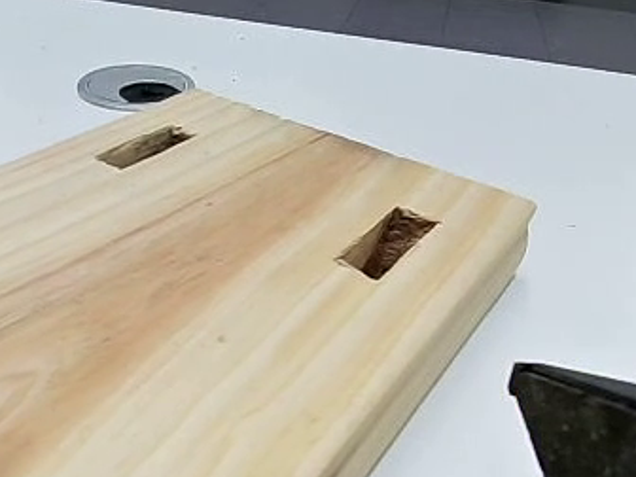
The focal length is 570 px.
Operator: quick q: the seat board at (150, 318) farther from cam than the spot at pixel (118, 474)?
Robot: Yes.
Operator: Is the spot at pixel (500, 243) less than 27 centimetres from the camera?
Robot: Yes.
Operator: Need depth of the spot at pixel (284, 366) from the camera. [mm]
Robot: Around 124 millimetres.
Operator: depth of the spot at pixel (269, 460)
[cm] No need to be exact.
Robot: Around 10 centimetres.
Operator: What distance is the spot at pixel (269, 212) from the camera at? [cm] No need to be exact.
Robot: Around 18 centimetres.
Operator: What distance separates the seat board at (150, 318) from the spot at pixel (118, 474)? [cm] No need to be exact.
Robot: Around 4 centimetres.
